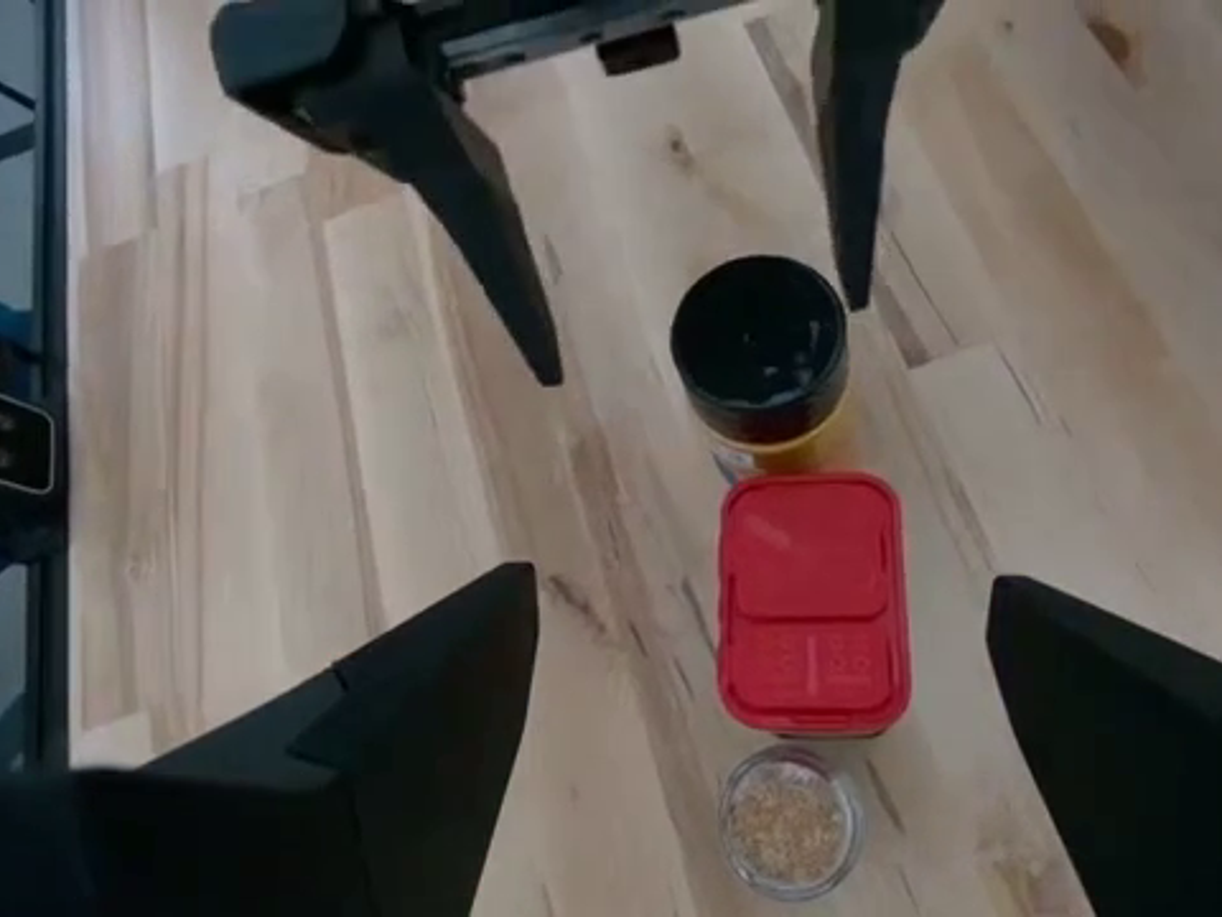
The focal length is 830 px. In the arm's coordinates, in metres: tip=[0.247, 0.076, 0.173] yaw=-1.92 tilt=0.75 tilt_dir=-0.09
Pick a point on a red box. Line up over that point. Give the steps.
Red box: pixel (813, 604)
Where the gripper would land: (831, 686)
Offset right in the picture ≈ -0.003 m
Offset up in the picture ≈ 0.020 m
Picture right, in the arm's axes = (cos(yaw), sin(yaw)) = (cos(-1.92), sin(-1.92)) = (-0.342, -0.940)
Picture up, in the arm's axes = (-sin(yaw), cos(yaw)) = (0.940, -0.342)
Move = offset right * picture right + offset up * picture up = -0.003 * (-0.342, -0.940) + 0.020 * (0.940, -0.342) = (0.020, -0.004) m
Goal = tip + move = (0.247, 0.076) + (0.020, -0.004) = (0.267, 0.072) m
Distance to move = sqrt(0.020^2 + (-0.004)^2) = 0.02040 m
Already lined up (within 0.02 m)? 0.02040 >= 0.02, so no
